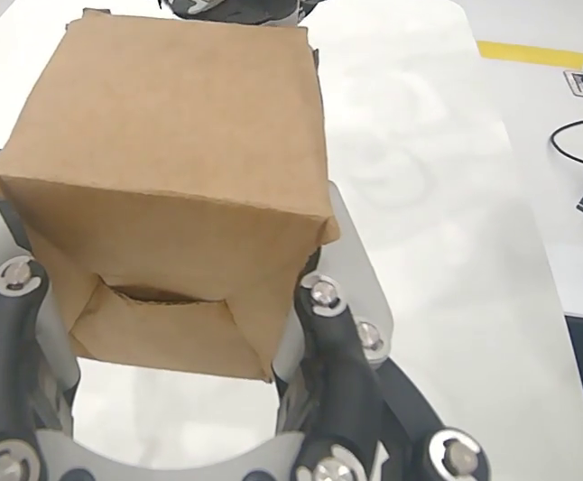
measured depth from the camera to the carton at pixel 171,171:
93 millimeters.
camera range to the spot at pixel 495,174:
434 millimeters.
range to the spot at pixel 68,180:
86 millimeters.
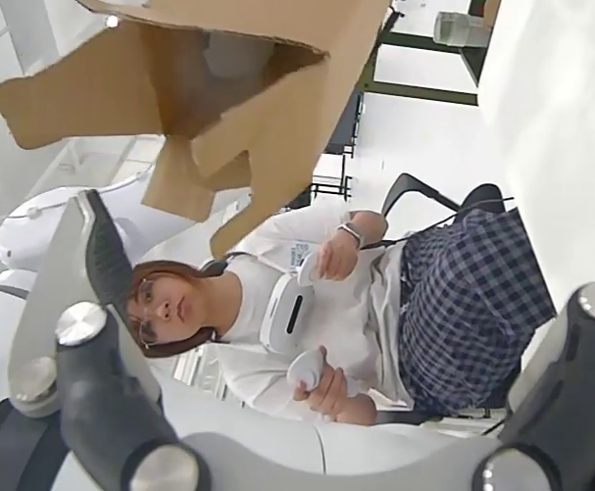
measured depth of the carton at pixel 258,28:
174 millimeters.
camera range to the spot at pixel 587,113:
349 millimeters.
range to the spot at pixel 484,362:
791 millimeters.
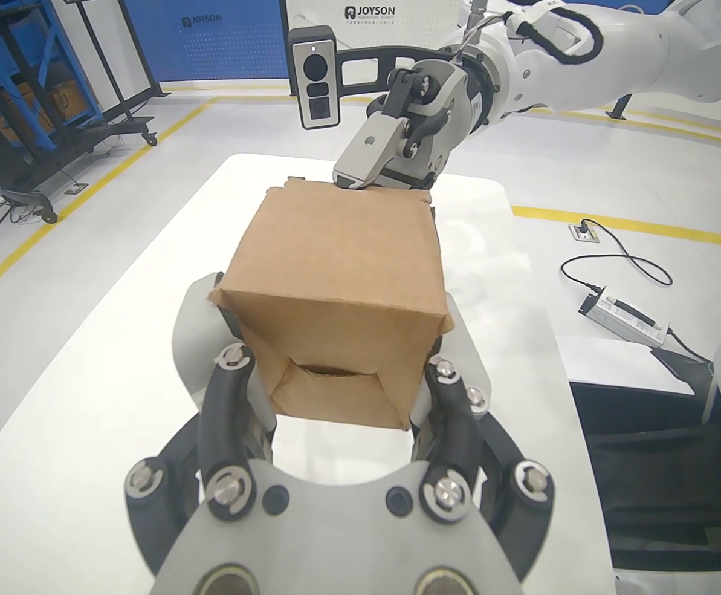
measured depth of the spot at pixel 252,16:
2259 millimeters.
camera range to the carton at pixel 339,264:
105 millimeters.
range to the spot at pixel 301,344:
111 millimeters.
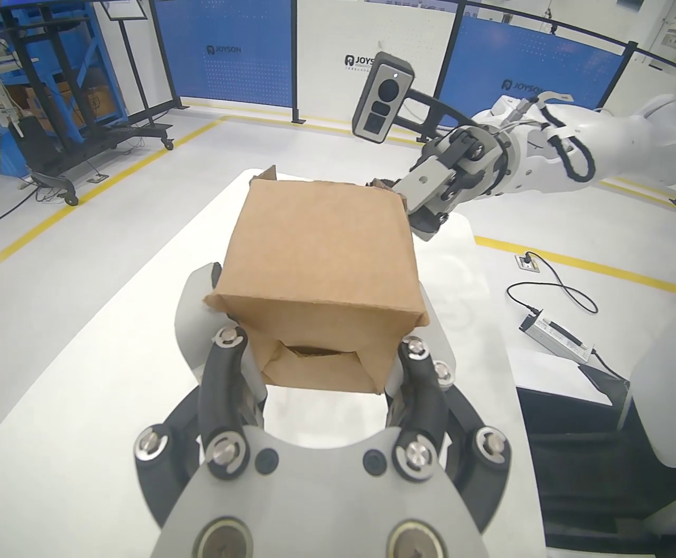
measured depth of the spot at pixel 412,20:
2010 millimeters.
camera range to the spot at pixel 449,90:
2324 millimeters.
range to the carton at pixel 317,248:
97 millimeters.
